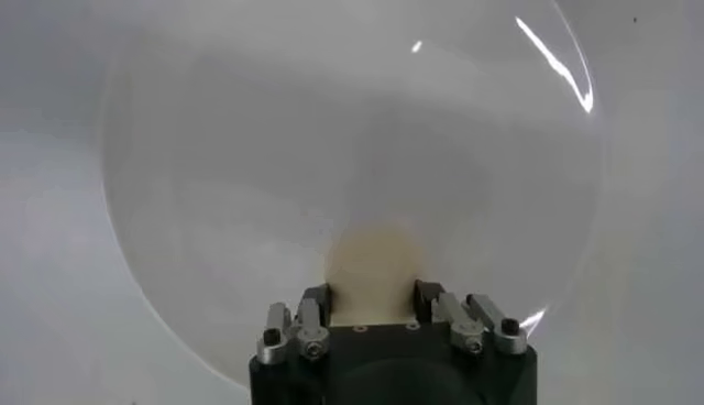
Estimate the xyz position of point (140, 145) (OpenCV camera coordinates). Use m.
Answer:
(-0.134, -0.039, 0.224)

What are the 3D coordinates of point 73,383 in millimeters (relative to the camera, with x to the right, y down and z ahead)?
(-176, 109, 225)

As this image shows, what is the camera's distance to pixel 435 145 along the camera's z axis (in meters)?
0.248

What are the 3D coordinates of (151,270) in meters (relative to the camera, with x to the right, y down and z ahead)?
(-0.129, 0.038, 0.228)

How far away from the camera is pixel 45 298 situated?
221mm

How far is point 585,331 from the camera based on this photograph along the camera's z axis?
0.273m

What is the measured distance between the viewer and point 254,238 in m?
0.235

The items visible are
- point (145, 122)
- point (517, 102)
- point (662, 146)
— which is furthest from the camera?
point (662, 146)

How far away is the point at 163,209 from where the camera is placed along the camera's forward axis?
225 millimetres

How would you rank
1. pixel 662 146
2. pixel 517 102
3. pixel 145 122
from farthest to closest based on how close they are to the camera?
pixel 662 146 > pixel 517 102 > pixel 145 122

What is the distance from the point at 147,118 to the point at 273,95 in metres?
0.078

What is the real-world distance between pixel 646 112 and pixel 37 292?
441 millimetres

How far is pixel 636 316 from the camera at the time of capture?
281mm

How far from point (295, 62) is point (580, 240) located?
23.7cm

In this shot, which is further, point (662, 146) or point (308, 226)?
point (662, 146)

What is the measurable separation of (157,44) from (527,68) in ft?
0.793

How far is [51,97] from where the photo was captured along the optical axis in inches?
8.56

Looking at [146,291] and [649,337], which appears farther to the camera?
[649,337]

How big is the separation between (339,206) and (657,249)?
25.3 cm

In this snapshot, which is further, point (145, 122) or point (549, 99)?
point (549, 99)

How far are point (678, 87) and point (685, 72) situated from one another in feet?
0.045

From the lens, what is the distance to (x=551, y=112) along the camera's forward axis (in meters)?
0.252

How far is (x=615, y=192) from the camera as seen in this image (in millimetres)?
273
